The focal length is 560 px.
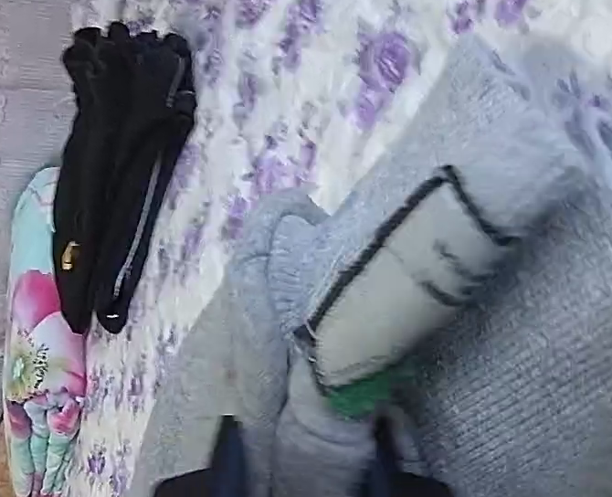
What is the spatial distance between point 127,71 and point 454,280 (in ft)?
1.446

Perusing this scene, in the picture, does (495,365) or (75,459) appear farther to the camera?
(75,459)

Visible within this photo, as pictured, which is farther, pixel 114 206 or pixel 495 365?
pixel 114 206

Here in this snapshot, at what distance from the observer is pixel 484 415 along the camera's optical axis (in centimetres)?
9.6

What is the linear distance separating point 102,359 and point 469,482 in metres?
0.585

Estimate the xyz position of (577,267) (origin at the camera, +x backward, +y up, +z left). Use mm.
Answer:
(-82, -2, -43)

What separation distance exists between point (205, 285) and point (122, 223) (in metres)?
0.209

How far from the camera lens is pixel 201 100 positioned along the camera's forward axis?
1.417ft

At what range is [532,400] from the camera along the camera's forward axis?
0.089 m

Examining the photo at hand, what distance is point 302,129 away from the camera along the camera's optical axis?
0.841 feet

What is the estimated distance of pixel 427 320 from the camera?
9.1 cm

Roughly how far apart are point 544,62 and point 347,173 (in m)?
0.097

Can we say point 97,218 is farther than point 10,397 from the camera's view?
No

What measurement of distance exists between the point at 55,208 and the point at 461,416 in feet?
2.059

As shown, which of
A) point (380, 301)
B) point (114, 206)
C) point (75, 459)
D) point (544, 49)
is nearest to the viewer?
point (380, 301)

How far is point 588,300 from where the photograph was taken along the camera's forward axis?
81 mm

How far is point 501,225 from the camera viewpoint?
0.265 feet

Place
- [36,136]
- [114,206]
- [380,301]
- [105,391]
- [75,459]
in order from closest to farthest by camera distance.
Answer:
[380,301], [114,206], [105,391], [75,459], [36,136]

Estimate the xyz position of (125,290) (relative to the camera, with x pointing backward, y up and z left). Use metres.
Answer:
(-0.530, -0.039, 0.176)

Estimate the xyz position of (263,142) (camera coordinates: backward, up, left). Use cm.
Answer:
(-29.7, 5.6, 2.3)

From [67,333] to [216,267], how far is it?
44.7 centimetres

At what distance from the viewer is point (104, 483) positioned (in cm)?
50.1
